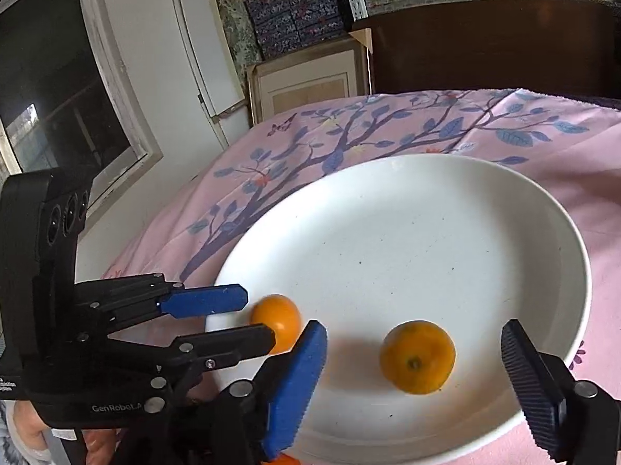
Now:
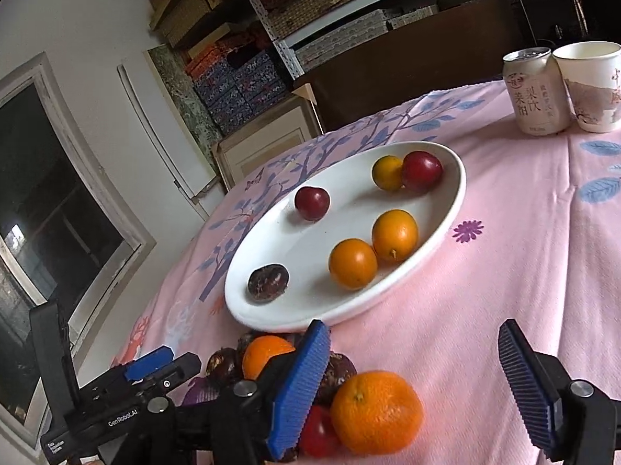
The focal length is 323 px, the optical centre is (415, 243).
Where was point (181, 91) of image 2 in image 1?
[230, 3]
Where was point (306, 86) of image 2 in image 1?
[366, 31]
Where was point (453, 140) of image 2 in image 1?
[551, 177]
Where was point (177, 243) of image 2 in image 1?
[185, 160]
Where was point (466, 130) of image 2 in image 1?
[569, 170]
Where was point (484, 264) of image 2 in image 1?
hidden
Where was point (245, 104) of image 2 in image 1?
[294, 31]
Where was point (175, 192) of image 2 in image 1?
[196, 107]
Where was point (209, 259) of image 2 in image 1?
[203, 220]
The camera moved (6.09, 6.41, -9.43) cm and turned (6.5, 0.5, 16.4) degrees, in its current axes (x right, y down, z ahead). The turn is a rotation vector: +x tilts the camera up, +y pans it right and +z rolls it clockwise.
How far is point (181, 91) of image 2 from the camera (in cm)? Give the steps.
Match in image 1: (230, 3)
Lens distortion: too large to triangulate
Depth ≈ 118.7 cm
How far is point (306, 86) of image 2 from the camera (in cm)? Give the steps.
Match in image 1: (366, 31)
Lens distortion: too large to triangulate
Depth ≈ 111.5 cm
